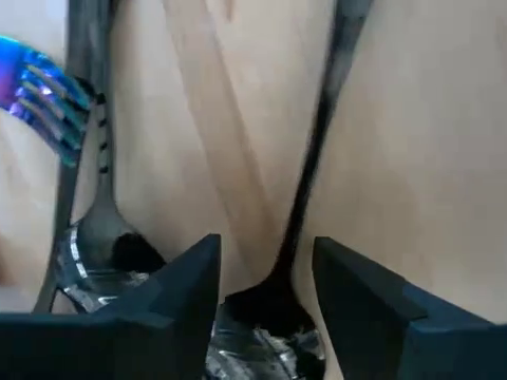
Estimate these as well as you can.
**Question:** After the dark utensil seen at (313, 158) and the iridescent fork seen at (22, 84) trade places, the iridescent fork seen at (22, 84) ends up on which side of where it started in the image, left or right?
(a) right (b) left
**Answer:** a

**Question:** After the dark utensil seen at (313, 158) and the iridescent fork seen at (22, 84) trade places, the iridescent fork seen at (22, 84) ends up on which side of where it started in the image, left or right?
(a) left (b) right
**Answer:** b

